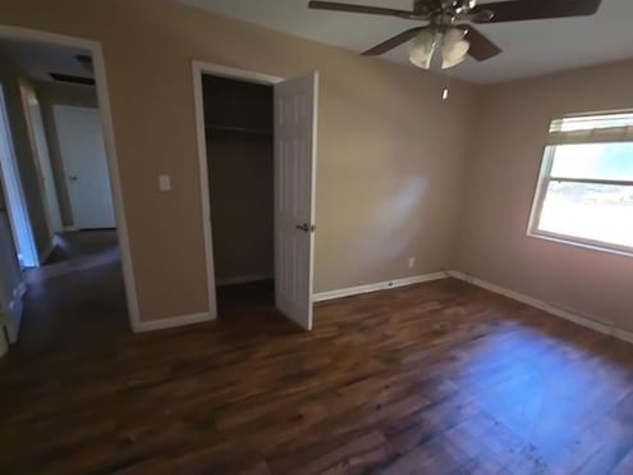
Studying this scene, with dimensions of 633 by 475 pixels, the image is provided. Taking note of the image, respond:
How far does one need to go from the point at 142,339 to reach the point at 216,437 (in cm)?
121

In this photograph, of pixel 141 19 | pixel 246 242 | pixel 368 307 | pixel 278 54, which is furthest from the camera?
pixel 246 242

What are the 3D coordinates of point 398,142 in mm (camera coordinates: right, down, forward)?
(900, -1020, 3333)

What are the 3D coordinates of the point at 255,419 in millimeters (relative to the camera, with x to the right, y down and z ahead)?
(-328, 1014, 1826)

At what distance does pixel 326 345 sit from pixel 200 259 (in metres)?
1.26

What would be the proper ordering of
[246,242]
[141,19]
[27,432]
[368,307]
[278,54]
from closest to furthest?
[27,432], [141,19], [278,54], [368,307], [246,242]

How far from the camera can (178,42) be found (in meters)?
2.34

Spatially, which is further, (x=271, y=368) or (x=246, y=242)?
(x=246, y=242)

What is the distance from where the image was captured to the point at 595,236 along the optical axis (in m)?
2.80

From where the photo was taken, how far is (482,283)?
12.3 ft

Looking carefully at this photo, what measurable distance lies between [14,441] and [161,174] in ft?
5.56

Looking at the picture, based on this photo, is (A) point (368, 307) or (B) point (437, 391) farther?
(A) point (368, 307)

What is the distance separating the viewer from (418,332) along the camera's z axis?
2.71 meters

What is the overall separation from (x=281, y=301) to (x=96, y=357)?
55.1 inches

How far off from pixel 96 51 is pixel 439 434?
10.2 feet

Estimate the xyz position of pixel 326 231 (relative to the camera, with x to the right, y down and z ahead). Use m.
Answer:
(0.13, -0.07, 3.22)

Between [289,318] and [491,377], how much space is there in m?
1.70

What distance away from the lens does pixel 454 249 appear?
13.4 ft

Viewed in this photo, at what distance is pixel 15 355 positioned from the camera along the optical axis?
2.40 meters

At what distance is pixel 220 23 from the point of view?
242 centimetres

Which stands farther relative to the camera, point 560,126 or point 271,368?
point 560,126

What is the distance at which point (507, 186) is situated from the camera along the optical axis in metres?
3.43

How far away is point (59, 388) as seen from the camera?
2.09 meters
